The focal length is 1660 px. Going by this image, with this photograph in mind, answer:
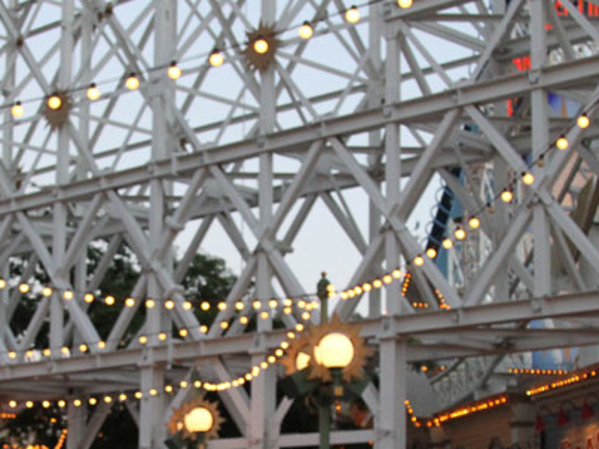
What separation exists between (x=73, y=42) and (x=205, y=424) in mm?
13699

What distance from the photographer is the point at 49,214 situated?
4026 cm

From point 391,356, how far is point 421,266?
5.84 feet

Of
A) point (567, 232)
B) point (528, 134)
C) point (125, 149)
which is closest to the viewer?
point (567, 232)

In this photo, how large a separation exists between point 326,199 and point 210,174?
104 inches

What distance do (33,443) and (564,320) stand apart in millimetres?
22634

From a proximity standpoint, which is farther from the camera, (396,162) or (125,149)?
(125,149)

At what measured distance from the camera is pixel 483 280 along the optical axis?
28089mm

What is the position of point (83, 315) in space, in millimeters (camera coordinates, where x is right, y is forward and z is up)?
(-4796, 36668, -2029)

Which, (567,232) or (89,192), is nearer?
(567,232)

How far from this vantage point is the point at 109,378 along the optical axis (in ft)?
125

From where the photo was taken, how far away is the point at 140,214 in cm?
3964

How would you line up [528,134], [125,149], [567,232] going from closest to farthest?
[567,232] < [528,134] < [125,149]

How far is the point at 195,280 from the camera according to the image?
5005cm

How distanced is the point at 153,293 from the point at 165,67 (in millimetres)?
4754

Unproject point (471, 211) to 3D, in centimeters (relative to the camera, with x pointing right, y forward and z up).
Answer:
(333, 3232, 24)

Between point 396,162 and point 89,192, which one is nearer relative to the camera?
point 396,162

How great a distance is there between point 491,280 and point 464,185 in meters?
6.59

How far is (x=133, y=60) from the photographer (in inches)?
1433

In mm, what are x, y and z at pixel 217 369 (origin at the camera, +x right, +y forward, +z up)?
(-1671, 33779, -2964)

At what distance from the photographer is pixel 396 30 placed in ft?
100

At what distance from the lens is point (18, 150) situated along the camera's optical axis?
40.2 metres

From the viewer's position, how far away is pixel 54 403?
42.2 metres
